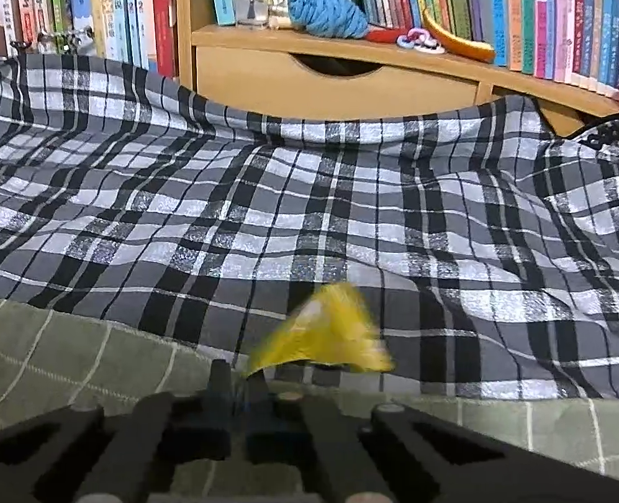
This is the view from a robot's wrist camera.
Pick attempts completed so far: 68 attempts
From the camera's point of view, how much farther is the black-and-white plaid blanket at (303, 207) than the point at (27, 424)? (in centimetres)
about 20.6 cm
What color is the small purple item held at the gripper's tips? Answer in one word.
Yellow
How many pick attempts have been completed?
68 attempts have been completed so far.
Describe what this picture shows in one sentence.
A dark gripper holds a small yellow item in front of a black-and-white plaid cloth, with a wooden shelf of colorful books behind it.
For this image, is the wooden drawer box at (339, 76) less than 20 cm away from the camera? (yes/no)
no
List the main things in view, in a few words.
Gripper, yellow item, plaid cloth, green cloth, books, wooden shelf, blue yarn
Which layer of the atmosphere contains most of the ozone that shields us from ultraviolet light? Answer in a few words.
The stratosphere
